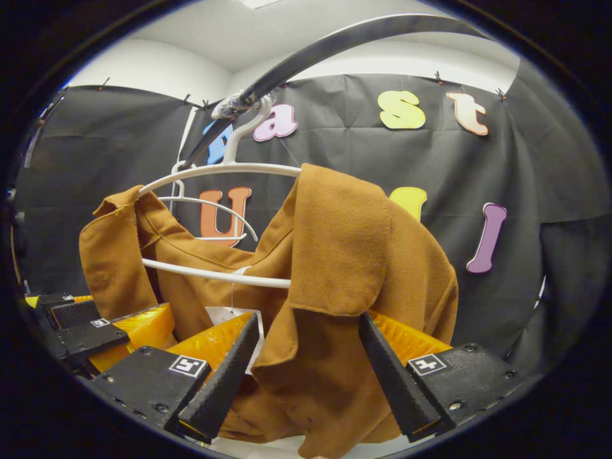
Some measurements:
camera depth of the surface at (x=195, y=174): 15.3 centimetres
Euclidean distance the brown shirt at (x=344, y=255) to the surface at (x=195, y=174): 14.3 centimetres
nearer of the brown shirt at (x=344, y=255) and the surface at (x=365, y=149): The brown shirt at (x=344, y=255)
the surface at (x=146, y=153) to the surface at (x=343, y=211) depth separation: 60.9 centimetres
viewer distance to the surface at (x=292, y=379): 13.5 centimetres
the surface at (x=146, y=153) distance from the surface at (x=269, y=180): 69.4 centimetres
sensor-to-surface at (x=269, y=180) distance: 81.1 centimetres
